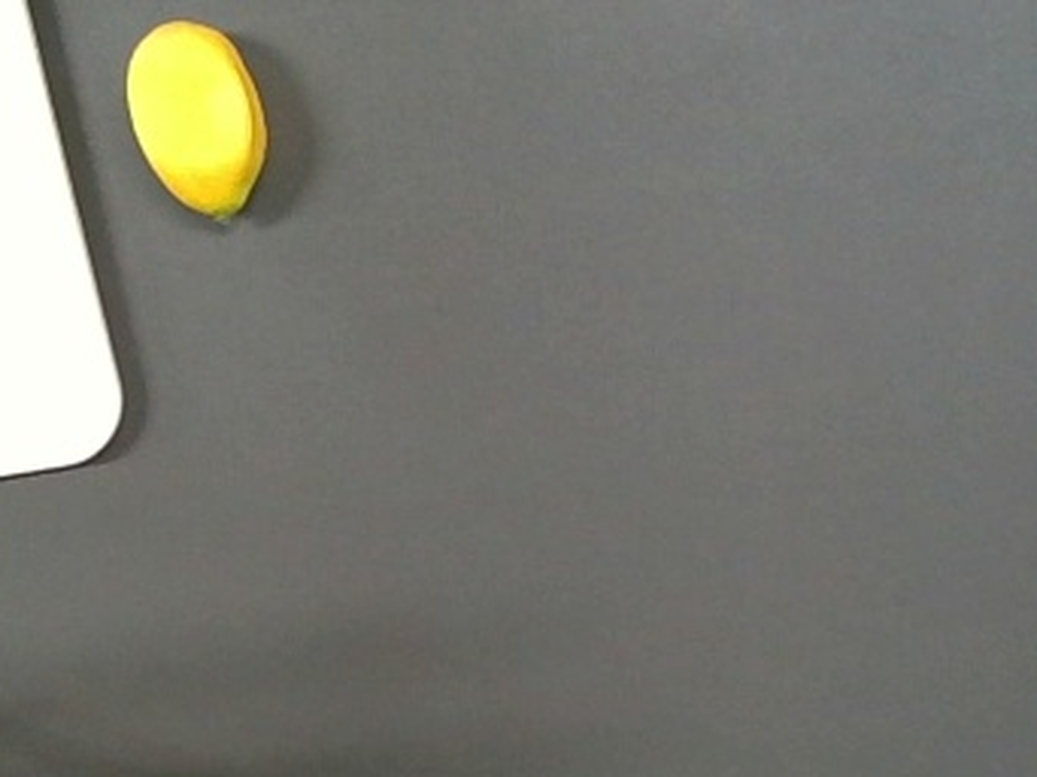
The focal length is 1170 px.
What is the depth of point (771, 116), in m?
0.548
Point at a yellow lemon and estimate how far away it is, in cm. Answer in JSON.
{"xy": [192, 92], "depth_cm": 51.7}
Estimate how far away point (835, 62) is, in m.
0.543
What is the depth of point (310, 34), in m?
0.541
